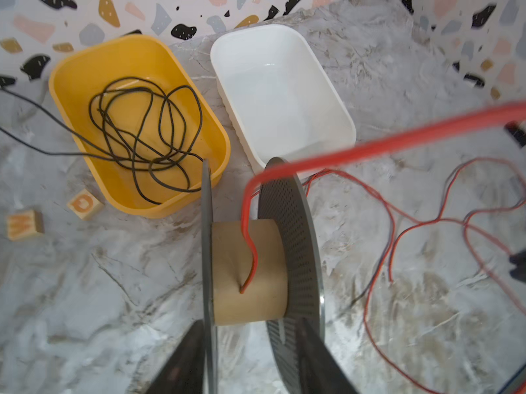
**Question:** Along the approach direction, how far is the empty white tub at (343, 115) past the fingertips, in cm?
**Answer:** around 29.3 centimetres

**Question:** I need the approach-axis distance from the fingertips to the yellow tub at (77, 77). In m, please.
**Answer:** around 0.299 metres

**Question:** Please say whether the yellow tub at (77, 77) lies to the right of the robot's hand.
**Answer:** no

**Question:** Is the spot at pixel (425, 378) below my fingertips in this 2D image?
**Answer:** yes

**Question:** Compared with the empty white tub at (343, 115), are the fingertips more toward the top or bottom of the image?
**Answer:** bottom

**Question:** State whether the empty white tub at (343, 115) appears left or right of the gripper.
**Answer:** right

